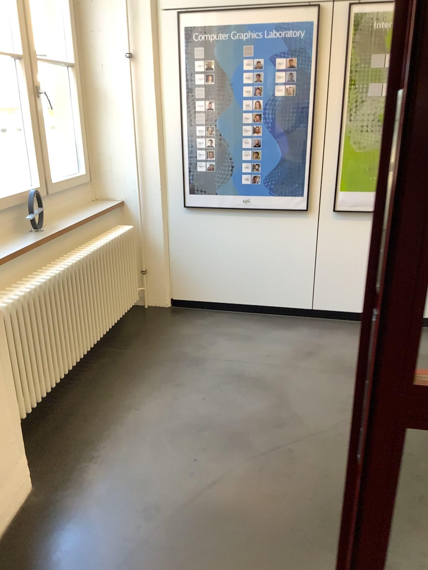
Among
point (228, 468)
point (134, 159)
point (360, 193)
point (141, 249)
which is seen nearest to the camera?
point (228, 468)

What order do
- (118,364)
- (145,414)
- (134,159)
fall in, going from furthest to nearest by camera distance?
(134,159)
(118,364)
(145,414)

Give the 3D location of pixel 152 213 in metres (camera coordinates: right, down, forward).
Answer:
(-0.47, -0.55, 3.68)

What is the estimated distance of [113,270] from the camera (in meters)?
3.31

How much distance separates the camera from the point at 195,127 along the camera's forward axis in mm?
3389

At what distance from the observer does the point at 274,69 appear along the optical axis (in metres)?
3.15

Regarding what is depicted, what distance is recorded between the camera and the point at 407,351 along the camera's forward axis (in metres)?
0.81

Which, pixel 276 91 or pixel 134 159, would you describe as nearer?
pixel 276 91

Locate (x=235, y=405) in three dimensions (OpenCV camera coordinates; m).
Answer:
(0.12, 0.67, 2.66)

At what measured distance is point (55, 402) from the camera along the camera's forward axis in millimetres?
2667

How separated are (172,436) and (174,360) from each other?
2.54 ft

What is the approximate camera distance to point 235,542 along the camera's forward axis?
182cm

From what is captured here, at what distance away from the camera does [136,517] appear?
1.92m

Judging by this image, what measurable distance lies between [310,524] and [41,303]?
1570mm

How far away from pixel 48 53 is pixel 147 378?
2.12 m

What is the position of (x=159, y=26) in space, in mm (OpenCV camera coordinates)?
(-368, -1736, 3198)

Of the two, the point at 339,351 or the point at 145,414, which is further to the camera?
the point at 339,351

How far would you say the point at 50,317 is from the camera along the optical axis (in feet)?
8.15

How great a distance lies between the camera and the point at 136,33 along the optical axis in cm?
321

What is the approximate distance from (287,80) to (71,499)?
275 cm

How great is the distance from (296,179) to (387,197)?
106 inches

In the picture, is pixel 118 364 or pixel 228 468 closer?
pixel 228 468

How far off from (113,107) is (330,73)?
1525 millimetres
